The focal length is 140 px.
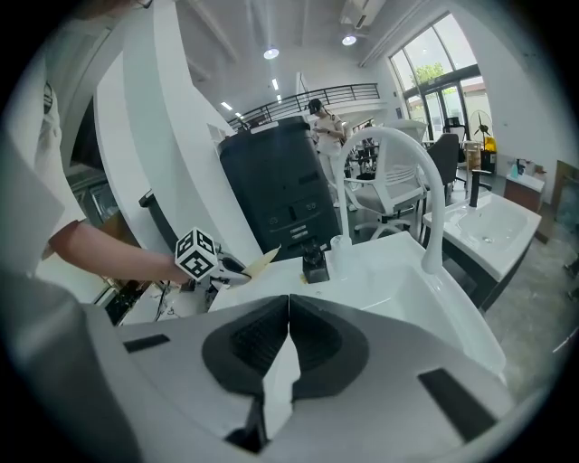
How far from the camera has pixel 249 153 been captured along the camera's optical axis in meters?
0.597

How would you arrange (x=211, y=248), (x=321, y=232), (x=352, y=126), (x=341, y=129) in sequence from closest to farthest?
(x=211, y=248), (x=321, y=232), (x=341, y=129), (x=352, y=126)

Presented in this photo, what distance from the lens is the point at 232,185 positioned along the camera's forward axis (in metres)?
0.650

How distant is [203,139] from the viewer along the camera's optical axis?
440 mm

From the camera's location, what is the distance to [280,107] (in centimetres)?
398.9

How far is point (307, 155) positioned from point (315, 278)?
603 mm

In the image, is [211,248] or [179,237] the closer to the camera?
[211,248]

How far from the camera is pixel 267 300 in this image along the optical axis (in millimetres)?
96

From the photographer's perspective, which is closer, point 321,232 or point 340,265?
point 340,265

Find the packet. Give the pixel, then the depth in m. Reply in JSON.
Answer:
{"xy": [263, 261], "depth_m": 0.350}

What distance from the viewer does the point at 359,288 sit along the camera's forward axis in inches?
14.58

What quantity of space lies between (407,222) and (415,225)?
13.0 centimetres

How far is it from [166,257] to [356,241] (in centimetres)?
128.5

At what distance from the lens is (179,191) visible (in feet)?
1.264

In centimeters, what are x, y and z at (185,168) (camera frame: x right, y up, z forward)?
(-33.1, 19.4, 35.3)

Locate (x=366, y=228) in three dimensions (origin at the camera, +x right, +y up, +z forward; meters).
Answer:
(0.778, 0.011, 1.272)

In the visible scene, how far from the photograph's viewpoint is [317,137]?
162.7cm

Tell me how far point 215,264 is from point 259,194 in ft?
1.659
